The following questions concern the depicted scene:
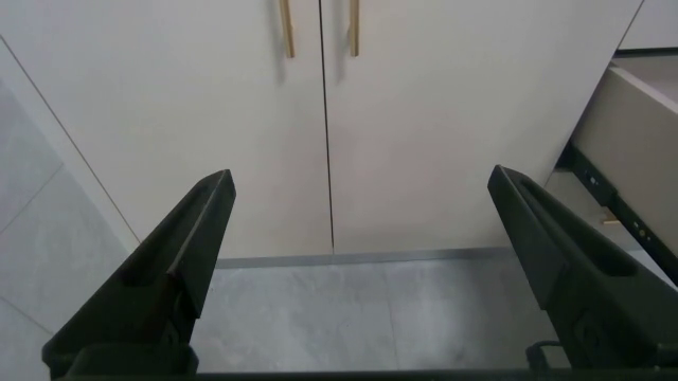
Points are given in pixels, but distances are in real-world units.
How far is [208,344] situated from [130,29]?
0.63 meters

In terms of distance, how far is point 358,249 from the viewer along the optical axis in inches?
29.72

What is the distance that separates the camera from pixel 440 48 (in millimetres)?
449

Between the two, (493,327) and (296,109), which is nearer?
(296,109)

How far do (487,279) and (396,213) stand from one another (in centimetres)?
35.2

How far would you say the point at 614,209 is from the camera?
50.5cm

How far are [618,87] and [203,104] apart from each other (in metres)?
0.60

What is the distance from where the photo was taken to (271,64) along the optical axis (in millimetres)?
449

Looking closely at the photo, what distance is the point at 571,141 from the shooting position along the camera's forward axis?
0.58 m

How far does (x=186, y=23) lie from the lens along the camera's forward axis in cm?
40.6

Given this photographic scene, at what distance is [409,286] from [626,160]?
20.10 inches

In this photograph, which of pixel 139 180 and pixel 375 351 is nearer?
pixel 139 180

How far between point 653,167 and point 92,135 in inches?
30.96

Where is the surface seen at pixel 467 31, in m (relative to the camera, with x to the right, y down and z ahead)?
(0.165, -0.208, 0.435)

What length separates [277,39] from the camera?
428 mm

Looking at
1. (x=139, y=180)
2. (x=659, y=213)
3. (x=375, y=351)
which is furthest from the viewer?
(x=375, y=351)

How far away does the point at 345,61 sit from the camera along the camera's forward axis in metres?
0.46

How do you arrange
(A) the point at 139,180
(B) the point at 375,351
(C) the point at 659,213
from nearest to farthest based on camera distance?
(C) the point at 659,213 < (A) the point at 139,180 < (B) the point at 375,351

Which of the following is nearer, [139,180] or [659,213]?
[659,213]

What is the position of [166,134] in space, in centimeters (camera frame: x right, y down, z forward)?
(-26.1, -8.7, 51.2)

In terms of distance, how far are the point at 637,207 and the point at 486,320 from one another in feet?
1.37

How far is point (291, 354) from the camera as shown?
28.84 inches

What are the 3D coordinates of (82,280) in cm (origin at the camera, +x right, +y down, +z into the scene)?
(-43.4, 15.0, 56.3)
